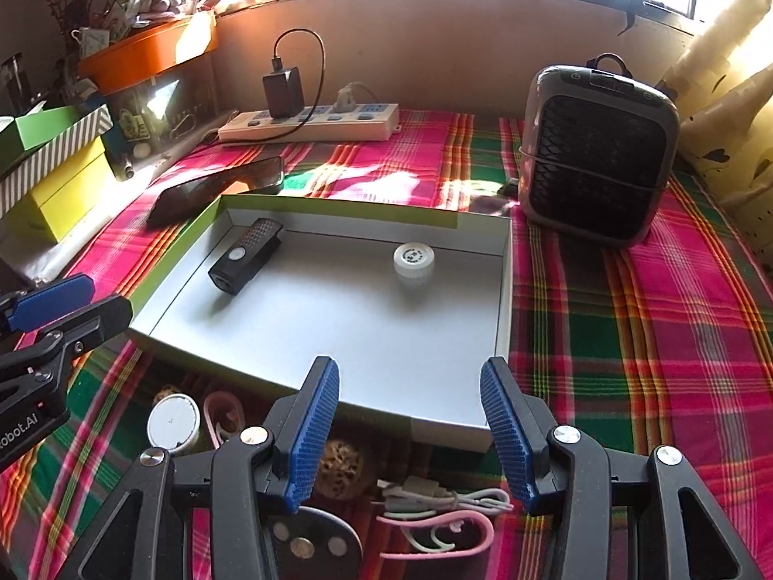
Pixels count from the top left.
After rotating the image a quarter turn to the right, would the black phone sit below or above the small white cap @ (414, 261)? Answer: Above
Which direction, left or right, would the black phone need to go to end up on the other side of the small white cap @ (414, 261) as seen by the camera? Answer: Right
